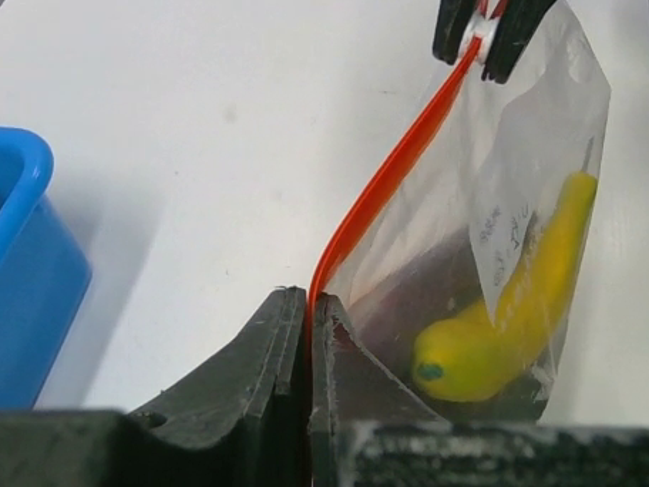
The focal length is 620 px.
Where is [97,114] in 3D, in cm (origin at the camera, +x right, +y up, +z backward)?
(-21.7, 12.3, -58.8)

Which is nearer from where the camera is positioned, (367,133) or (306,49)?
(367,133)

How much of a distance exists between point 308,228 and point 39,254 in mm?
189

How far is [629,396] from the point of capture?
365mm

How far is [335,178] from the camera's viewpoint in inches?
19.37

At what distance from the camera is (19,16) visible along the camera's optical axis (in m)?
0.705

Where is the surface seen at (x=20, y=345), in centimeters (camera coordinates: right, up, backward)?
(-20.1, -6.7, -40.9)

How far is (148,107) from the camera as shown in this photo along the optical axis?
579mm

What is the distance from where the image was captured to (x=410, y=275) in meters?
0.191

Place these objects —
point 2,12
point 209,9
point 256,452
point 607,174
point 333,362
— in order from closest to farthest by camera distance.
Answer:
point 256,452, point 333,362, point 607,174, point 209,9, point 2,12

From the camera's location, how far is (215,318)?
447 millimetres

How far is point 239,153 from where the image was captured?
20.69 inches

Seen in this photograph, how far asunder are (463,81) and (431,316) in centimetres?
7.7

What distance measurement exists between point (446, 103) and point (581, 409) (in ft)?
0.848

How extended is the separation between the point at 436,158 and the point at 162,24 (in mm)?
533

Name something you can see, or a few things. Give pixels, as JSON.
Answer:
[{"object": "zipper", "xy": [387, 171]}]

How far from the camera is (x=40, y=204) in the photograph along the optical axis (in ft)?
1.328

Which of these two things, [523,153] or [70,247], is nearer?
[523,153]
